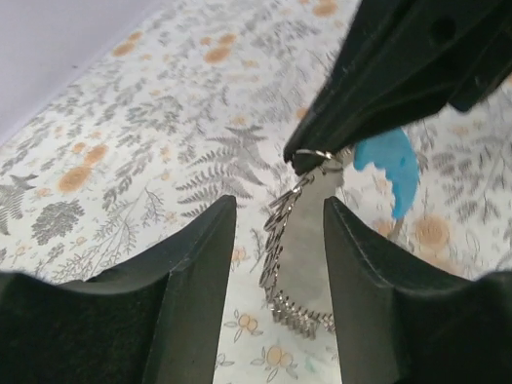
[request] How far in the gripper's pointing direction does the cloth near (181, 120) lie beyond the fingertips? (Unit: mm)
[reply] 265mm forward.
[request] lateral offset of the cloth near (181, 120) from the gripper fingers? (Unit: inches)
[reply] 5.1in left to line up with the cloth near (181, 120).
